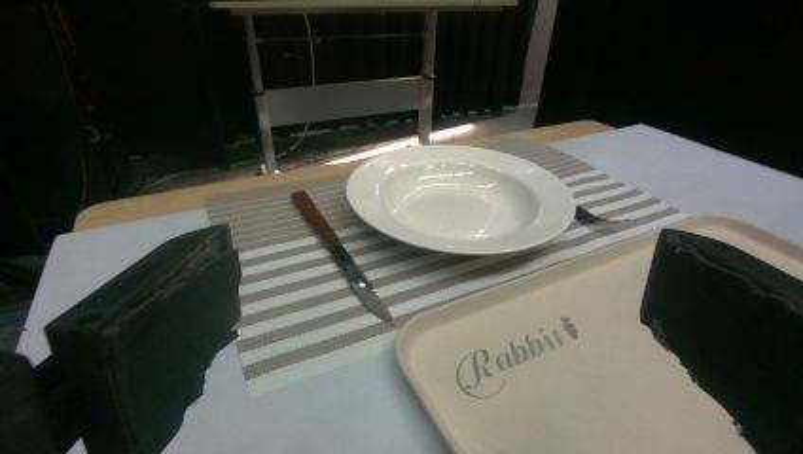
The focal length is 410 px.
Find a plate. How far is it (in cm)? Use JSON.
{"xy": [459, 199], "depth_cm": 43.3}
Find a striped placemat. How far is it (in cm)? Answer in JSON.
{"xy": [307, 328], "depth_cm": 28.6}
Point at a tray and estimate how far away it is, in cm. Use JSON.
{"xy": [542, 373], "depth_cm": 25.6}
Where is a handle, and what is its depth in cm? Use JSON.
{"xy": [305, 205], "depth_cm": 40.9}
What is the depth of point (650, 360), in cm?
26.7
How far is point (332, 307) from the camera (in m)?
0.303
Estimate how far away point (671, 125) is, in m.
1.057
